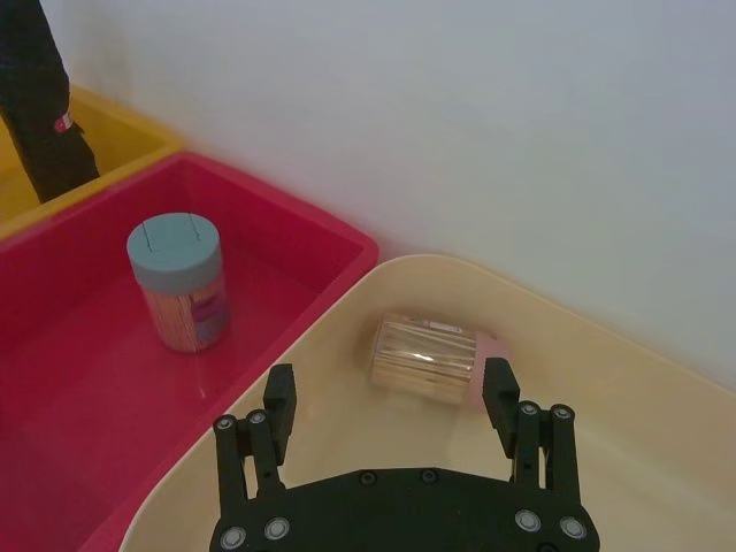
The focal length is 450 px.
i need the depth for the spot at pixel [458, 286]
Close to 28.5 centimeters.
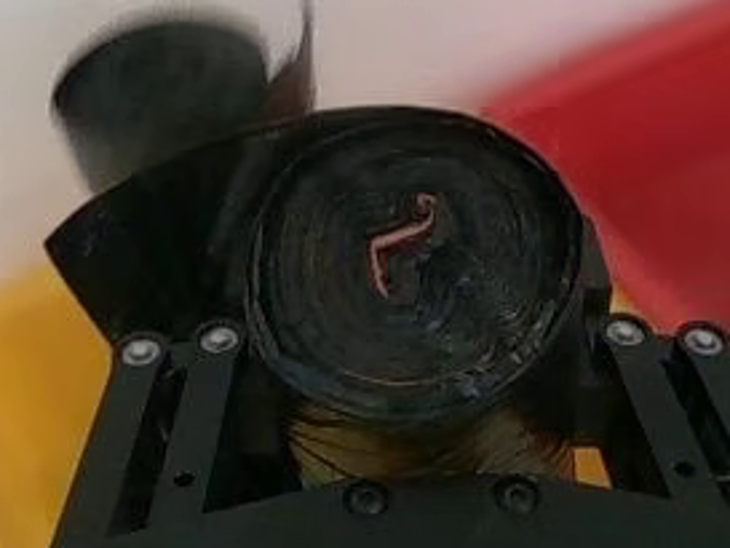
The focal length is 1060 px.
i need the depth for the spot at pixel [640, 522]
Close to 11.5 centimeters.
